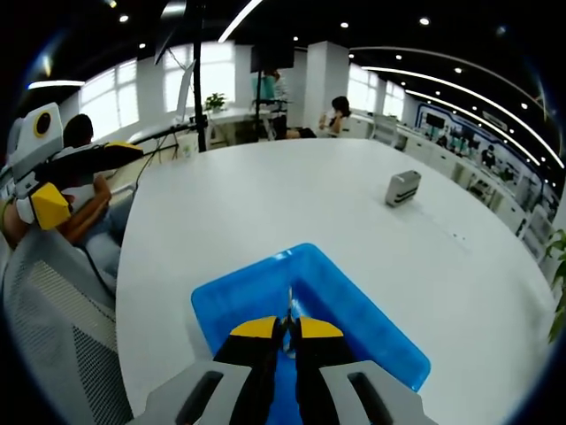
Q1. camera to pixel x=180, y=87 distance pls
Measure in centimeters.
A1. 58.9cm

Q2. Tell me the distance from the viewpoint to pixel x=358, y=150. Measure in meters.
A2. 0.685m

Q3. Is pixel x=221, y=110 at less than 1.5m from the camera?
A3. No

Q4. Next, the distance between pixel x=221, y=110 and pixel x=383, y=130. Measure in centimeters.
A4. 248.6cm

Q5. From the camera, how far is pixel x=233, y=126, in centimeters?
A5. 249.3cm

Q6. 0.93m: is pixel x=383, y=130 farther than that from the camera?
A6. Yes

